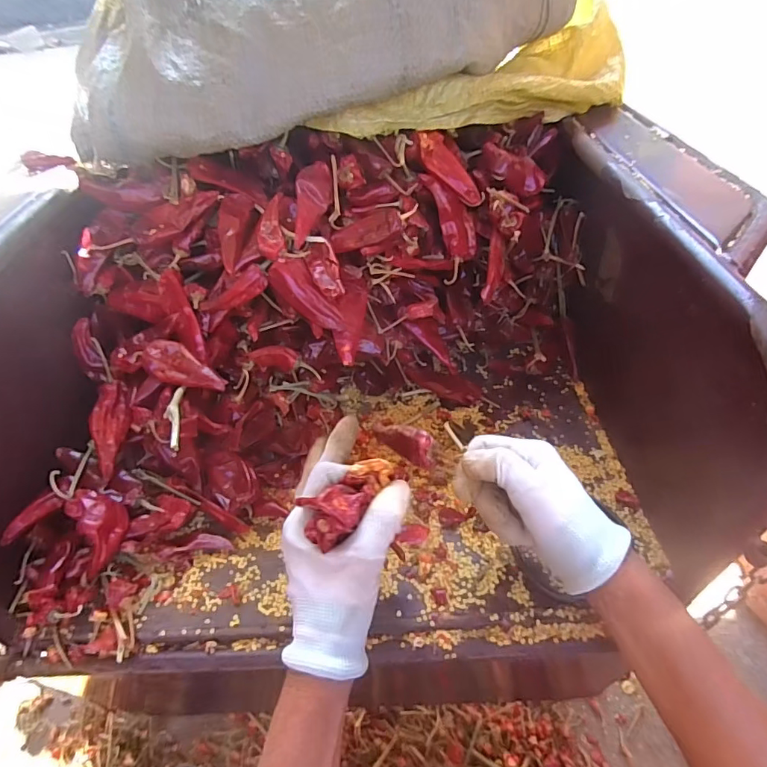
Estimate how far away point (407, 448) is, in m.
0.37
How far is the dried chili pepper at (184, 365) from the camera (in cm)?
43.5
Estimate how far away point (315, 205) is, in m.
0.42
